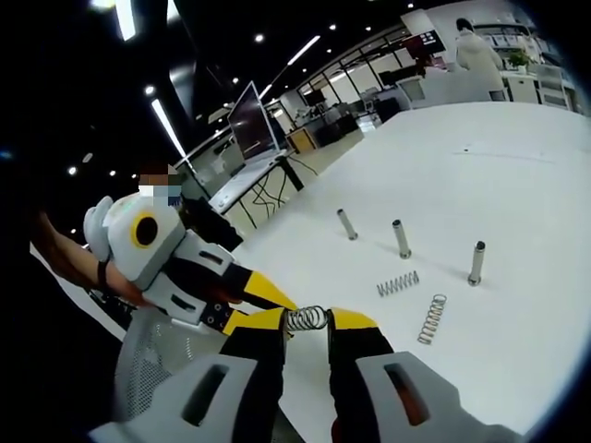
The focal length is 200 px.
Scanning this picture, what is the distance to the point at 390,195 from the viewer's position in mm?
364

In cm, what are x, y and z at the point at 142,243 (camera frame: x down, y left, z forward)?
(1.4, 12.2, 11.1)

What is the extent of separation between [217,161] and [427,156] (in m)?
5.864

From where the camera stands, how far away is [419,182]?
1.111 ft

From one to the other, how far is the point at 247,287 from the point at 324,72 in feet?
20.867

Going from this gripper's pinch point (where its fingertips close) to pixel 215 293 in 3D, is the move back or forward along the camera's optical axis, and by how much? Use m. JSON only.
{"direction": "forward", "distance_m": 0.041}

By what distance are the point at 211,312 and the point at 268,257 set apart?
0.310 m

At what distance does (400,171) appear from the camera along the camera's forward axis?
41.3 centimetres

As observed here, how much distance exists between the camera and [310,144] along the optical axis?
4.852 m

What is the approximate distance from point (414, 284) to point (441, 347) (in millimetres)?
88

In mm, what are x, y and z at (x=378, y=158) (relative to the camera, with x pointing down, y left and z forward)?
(-203, -227, 537)

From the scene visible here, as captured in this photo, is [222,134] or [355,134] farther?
[222,134]

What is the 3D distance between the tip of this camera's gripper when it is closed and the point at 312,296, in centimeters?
15.5

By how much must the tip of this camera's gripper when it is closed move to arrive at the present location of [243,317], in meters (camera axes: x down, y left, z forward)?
(0.005, 0.047, 0.001)

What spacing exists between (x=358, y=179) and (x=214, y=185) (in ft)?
18.362

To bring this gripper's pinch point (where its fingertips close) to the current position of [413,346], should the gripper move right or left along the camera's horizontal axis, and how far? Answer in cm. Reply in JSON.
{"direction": "right", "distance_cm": 10.5}

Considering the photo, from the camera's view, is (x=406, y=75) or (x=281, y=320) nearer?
(x=281, y=320)

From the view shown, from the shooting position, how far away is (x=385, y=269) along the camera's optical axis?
0.788ft

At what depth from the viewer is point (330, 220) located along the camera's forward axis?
16.39 inches

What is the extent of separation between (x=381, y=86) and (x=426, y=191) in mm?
5786

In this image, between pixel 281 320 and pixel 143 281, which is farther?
pixel 143 281

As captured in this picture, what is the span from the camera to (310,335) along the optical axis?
22.1 cm

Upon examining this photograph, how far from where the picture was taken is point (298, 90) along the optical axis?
4989 millimetres

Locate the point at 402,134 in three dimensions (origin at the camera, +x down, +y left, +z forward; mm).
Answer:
(-336, -365, 599)

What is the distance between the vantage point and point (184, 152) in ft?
15.248

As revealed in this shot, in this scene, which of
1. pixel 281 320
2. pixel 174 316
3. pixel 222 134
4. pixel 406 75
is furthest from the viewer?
pixel 222 134

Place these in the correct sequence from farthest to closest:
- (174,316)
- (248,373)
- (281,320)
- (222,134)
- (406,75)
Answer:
(222,134), (406,75), (174,316), (281,320), (248,373)
